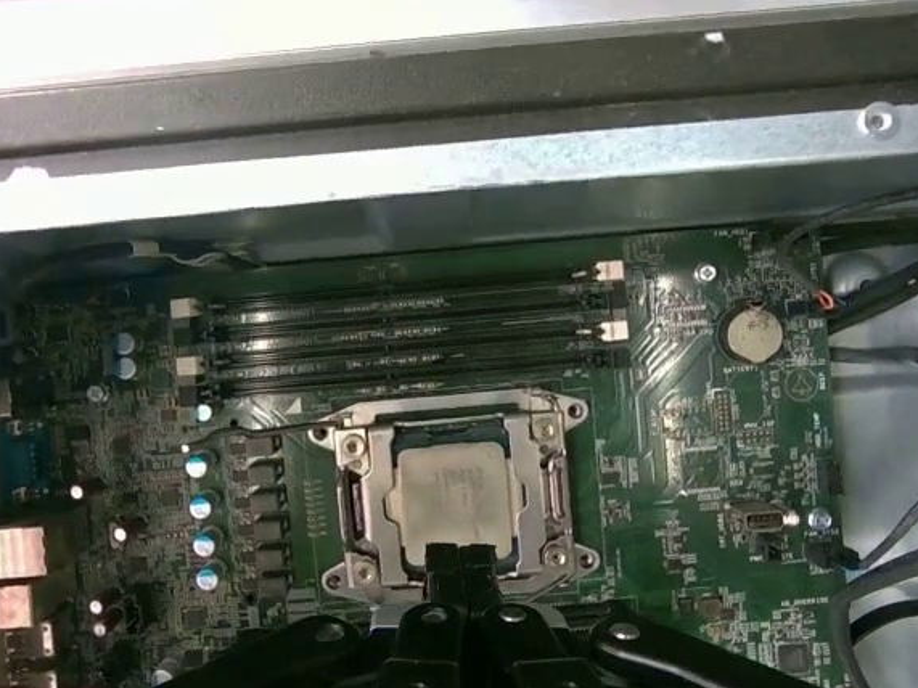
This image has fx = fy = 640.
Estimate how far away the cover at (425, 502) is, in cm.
23.1
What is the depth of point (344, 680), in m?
0.104
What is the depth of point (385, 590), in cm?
23.2
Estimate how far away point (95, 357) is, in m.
0.236
